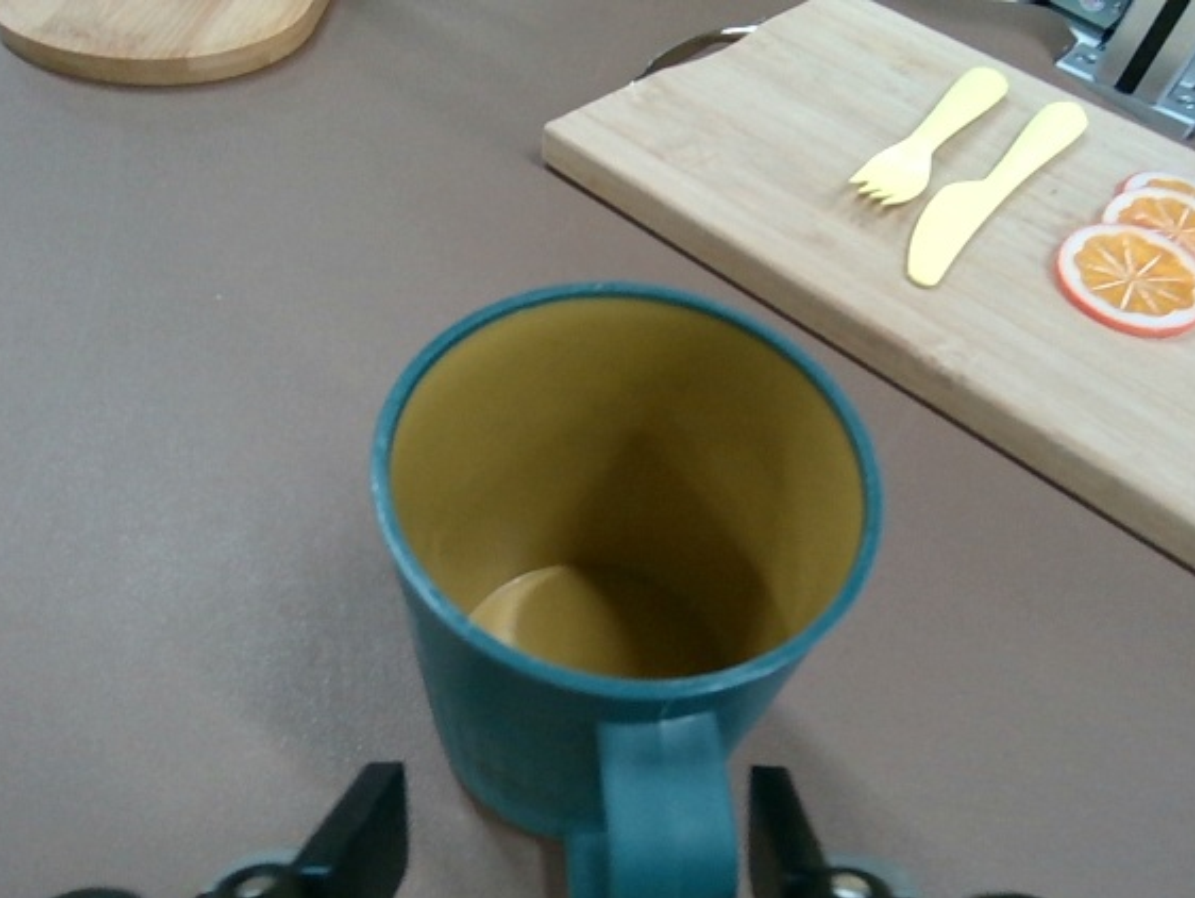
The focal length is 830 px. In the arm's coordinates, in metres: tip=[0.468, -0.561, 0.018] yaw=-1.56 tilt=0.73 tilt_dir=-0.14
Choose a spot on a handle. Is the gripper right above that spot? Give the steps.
Handle: pixel (655, 845)
Going straight down, the gripper lands at: (575, 831)
Gap right in the image ≈ 0.008 m
Gap up in the image ≈ -0.017 m
Image right, in the arm's axes = (cos(yaw), sin(yaw)) = (cos(-1.56), sin(-1.56)) = (0.011, -1.000)
Image up, in the arm's axes = (-sin(yaw), cos(yaw)) = (1.000, 0.011)
Move = gap right · image right + gap up · image up = 0.008 · (0.011, -1.000) + (-0.017) · (1.000, 0.011) = (-0.017, -0.008) m
New position = tip + move = (0.468, -0.561) + (-0.017, -0.008) = (0.451, -0.569) m
Length of the move = √((-0.017)² + (-0.008)²) = 0.019 m
Lined up (within 0.02 m)? 0.019 < 0.02, so yes
